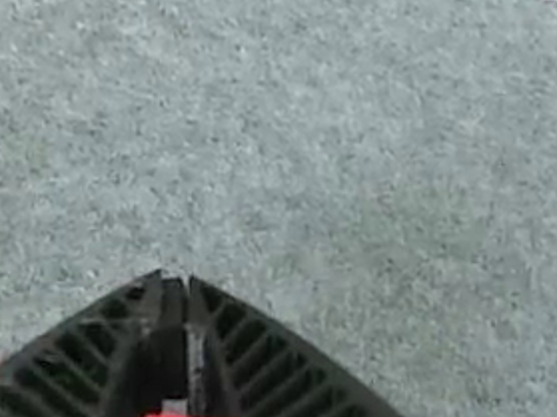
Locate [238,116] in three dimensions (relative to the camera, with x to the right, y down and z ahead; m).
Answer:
(-0.016, -0.036, 0.355)

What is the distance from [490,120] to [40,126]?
18.9 cm

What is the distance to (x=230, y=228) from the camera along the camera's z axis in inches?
13.28

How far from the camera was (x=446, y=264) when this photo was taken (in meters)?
0.361

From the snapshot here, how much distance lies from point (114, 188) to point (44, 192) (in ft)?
0.082

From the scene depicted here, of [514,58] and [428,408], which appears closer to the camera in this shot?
[428,408]

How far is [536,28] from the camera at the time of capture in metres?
0.418

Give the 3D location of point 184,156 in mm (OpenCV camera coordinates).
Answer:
(-36, -20, 341)

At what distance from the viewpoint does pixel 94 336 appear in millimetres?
125

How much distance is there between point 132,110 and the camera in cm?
34.1

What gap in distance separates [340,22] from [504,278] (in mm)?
126

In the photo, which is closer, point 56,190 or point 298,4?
point 56,190

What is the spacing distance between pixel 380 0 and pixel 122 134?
0.135 m

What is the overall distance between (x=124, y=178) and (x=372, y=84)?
11.5 centimetres

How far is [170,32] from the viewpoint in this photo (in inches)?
14.10

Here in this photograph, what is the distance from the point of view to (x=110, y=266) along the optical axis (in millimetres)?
318

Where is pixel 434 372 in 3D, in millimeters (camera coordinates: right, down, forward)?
(58, 61, 344)

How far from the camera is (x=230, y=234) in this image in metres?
0.336

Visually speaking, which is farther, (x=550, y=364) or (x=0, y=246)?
(x=550, y=364)

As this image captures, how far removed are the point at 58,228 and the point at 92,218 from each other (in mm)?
13

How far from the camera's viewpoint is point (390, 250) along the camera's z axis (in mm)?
355
